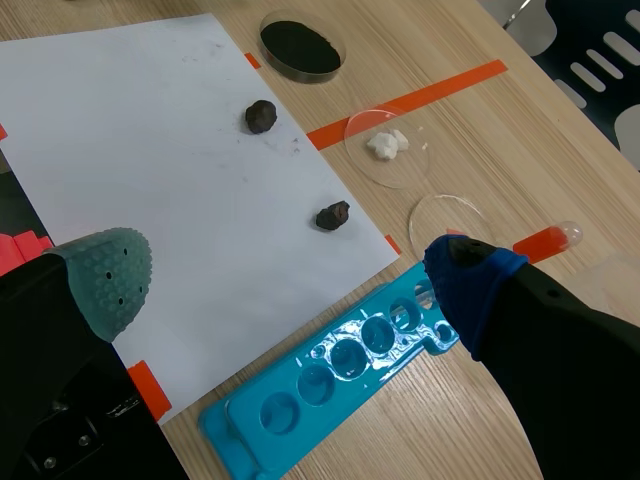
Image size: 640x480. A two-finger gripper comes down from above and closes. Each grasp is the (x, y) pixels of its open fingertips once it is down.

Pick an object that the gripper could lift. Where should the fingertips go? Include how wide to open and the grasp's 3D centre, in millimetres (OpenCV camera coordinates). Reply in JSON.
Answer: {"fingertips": [[379, 125], [394, 169]], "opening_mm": 52, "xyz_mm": [58, -87, 376]}

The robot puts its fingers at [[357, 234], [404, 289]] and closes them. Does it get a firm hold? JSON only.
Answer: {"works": false, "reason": "misses"}

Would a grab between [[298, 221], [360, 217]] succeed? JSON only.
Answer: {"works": true}

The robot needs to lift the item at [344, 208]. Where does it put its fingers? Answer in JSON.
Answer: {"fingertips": [[323, 200], [339, 241]]}

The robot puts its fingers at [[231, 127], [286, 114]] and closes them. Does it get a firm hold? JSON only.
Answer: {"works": true}

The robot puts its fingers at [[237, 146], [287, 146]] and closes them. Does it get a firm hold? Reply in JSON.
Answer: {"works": false, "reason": "misses"}

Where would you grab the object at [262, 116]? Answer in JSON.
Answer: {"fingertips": [[232, 112], [285, 129]]}

